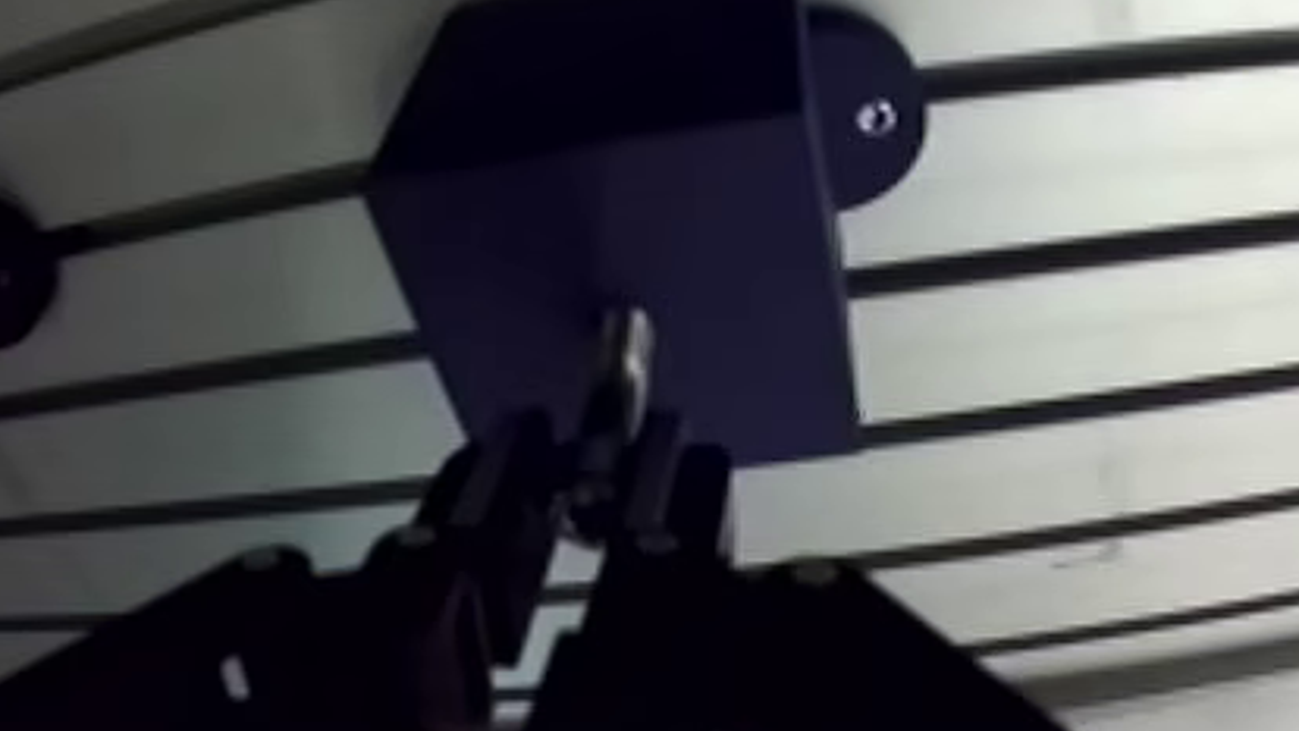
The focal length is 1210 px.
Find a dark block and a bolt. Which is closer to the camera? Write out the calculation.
Dark block: at (597, 164), depth ≈ 18.6 cm
Bolt: at (876, 117), depth ≈ 25.0 cm
Compare the depths: 18.6 < 25.0
Answer: dark block
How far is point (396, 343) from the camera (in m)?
0.305
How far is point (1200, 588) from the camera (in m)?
0.365
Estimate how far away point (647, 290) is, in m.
0.200
